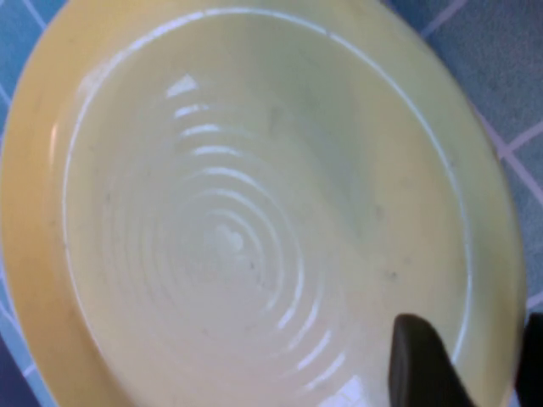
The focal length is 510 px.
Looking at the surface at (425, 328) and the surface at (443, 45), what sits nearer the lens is the surface at (425, 328).
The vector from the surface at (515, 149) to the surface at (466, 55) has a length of 38 millimeters.
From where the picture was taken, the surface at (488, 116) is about 183 millimeters away.
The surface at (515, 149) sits 182 millimeters from the camera.
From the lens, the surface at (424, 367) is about 89 millimeters away.
